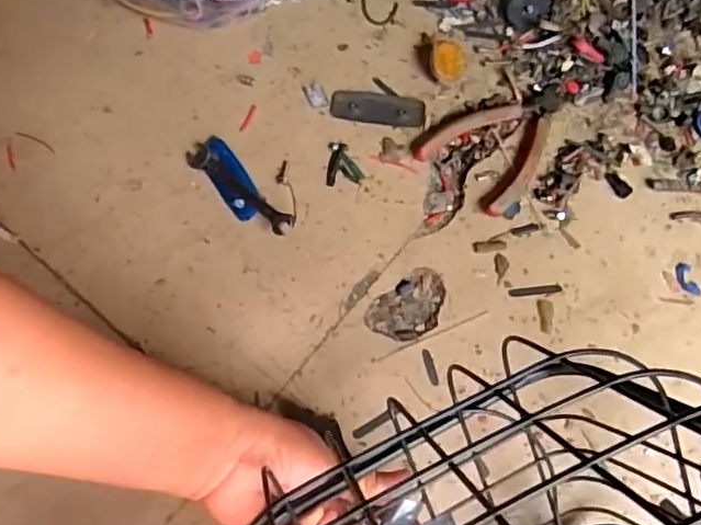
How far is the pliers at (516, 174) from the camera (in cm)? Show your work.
Opposite edges: (563, 96), (480, 206)
Real size across the view ≈ 12.4 cm
Apparent size = √((563 - 480)² + (206 - 96)²) = 138 px
Focal length ≈ 620 px
Depth = focal length · real size / apparent size = 620 · 12.4 / 138 = 55.7 cm
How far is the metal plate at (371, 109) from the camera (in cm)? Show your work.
Opposite edges: (329, 101), (426, 115)
Real size across the view ≈ 9.0 cm
Apparent size = √((426 - 329)² + (115 - 101)²) = 98 px
Depth = focal length · real size / apparent size = 620 · 9.0 / 98 = 56.9 cm
